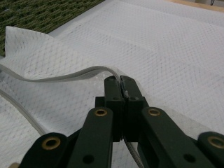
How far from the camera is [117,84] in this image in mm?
100

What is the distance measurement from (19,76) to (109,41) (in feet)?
0.494

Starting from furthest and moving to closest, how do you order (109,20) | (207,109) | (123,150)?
(109,20) > (207,109) > (123,150)

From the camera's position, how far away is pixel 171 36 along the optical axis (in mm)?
269

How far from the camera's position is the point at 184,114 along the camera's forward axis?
0.555 ft

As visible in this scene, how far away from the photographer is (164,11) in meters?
0.335

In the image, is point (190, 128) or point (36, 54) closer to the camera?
point (190, 128)

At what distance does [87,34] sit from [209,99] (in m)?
0.222

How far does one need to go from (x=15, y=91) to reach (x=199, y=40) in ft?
0.967

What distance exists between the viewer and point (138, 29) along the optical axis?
29.1 cm

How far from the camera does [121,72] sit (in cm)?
21.5

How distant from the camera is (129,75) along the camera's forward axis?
21.2 cm

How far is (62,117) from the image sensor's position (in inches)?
6.68

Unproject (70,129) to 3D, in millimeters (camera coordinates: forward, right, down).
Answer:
(160, -43, 48)

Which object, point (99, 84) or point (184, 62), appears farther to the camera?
point (184, 62)

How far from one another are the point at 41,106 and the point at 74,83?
0.154ft

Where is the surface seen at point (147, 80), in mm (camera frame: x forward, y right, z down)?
(204, 47, -4)
